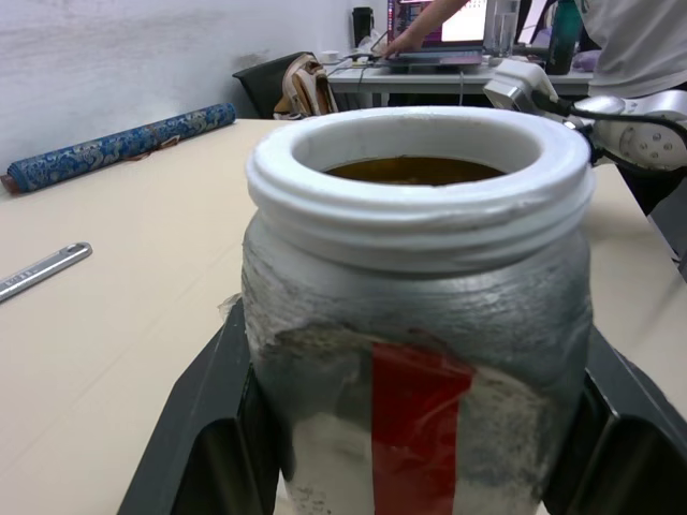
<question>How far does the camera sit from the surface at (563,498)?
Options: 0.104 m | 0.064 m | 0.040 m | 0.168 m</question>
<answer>0.064 m</answer>
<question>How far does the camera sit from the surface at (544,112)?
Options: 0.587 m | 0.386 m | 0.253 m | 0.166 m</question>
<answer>0.386 m</answer>
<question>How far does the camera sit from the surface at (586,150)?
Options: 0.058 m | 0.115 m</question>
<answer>0.058 m</answer>
